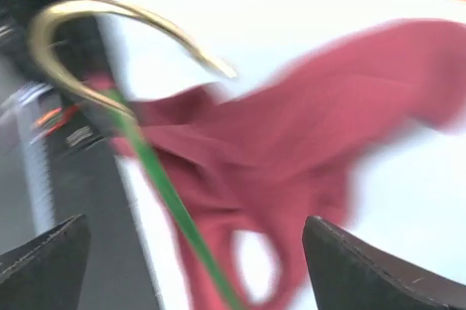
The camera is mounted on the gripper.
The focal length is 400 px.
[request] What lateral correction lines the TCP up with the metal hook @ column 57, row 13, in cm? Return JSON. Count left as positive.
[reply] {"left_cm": 7.1}
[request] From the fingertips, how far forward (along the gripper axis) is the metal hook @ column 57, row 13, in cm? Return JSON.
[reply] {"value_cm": 10.9}
